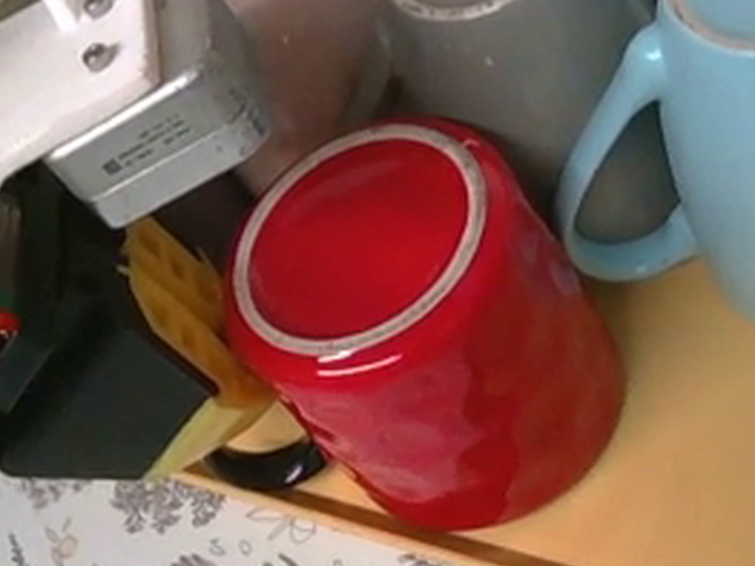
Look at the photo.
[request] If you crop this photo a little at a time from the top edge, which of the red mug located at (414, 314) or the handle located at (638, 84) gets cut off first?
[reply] the handle
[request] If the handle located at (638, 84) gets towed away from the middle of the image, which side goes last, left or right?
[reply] left
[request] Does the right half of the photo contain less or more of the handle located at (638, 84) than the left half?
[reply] more
